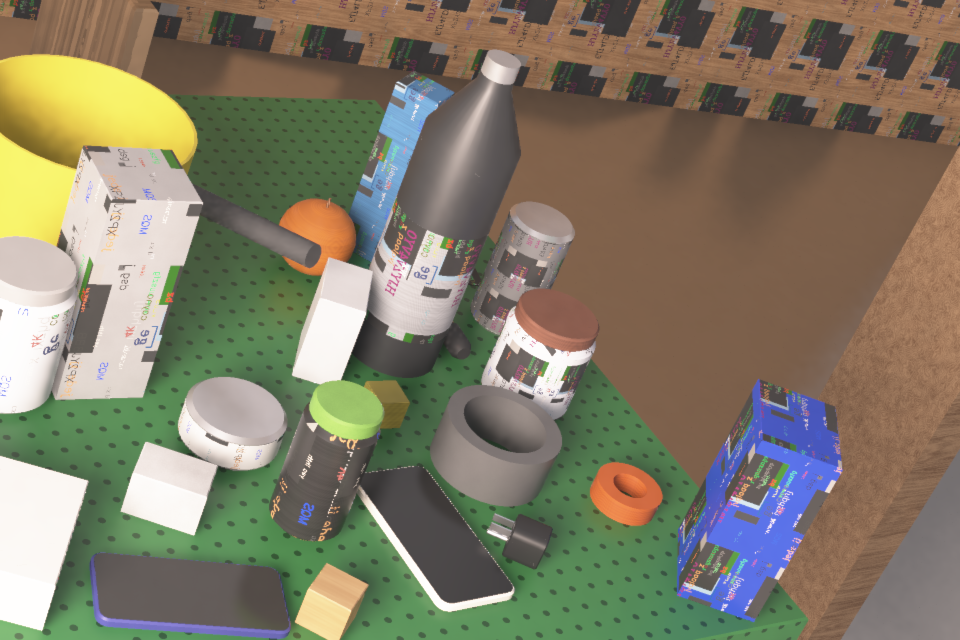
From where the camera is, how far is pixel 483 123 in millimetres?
1553

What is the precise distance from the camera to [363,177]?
1.79 metres

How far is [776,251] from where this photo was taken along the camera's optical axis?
4.16 metres

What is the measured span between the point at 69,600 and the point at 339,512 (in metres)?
0.23

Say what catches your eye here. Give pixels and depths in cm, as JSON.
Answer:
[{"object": "bottle", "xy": [440, 222], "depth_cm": 158.9}, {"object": "box", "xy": [392, 157], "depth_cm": 176.6}]

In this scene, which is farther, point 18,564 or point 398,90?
point 398,90

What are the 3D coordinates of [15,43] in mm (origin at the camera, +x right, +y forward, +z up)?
(-939, 3737, 559)

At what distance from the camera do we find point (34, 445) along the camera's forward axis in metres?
1.44

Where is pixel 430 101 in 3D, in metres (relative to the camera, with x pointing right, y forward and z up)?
(-0.046, 1.726, 0.204)

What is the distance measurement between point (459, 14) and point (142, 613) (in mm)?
3033

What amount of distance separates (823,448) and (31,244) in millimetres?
648

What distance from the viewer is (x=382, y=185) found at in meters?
1.78

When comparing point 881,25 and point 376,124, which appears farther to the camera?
point 881,25

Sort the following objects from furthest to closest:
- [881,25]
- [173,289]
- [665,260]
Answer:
1. [881,25]
2. [665,260]
3. [173,289]

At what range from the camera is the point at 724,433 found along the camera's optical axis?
11.368ft

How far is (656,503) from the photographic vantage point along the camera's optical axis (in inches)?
63.95

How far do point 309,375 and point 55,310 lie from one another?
282 millimetres

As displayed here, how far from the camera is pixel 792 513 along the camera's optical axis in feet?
4.93
